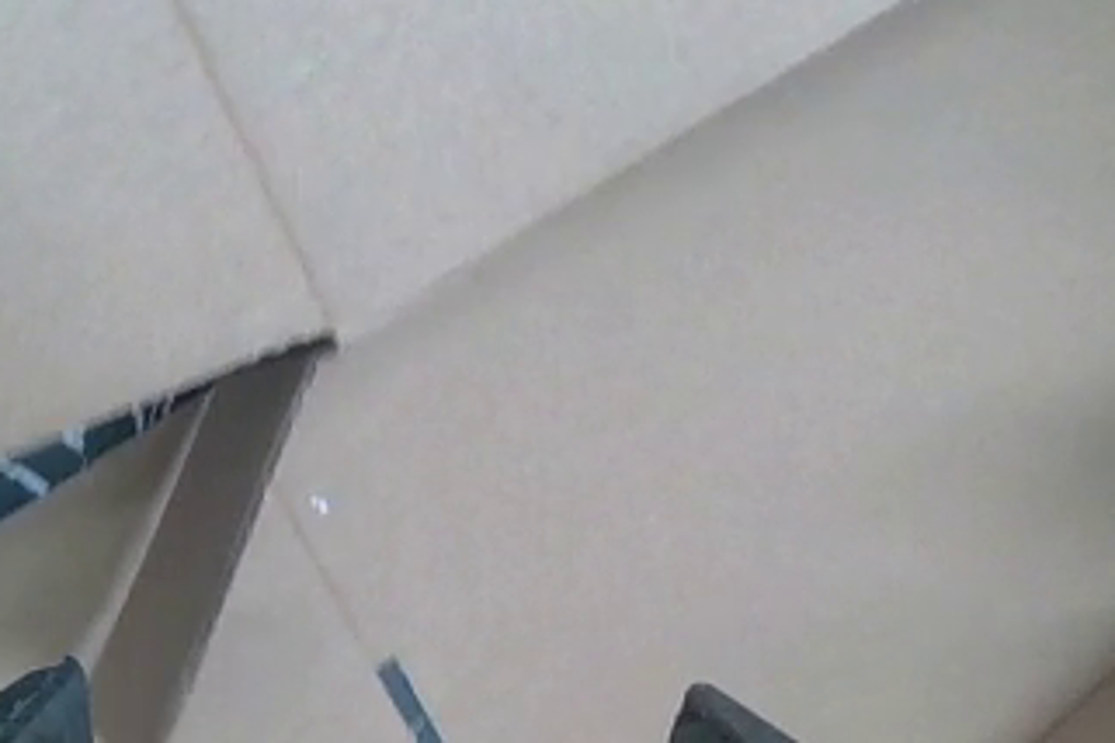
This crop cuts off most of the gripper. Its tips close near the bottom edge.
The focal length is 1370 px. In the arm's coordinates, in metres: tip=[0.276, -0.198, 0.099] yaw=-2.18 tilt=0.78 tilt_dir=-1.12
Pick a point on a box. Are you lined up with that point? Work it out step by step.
Box: pixel (880, 390)
Going straight down, the gripper lands at: (188, 576)
Gap right in the picture ≈ 0.153 m
Gap up in the picture ≈ 0.020 m
Picture right, in the arm's axes = (cos(yaw), sin(yaw)) = (cos(-2.18), sin(-2.18)) = (-0.572, -0.820)
Picture up, in the arm's axes = (-sin(yaw), cos(yaw)) = (0.820, -0.572)
Move = gap right * picture right + gap up * picture up = 0.153 * (-0.572, -0.820) + 0.020 * (0.820, -0.572) = (-0.071, -0.137) m
Goal = tip + move = (0.276, -0.198) + (-0.071, -0.137) = (0.205, -0.335) m
Distance to move = sqrt((-0.071)^2 + (-0.137)^2) = 0.154 m
Lined up (within 0.02 m)? 0.154 >= 0.02, so no
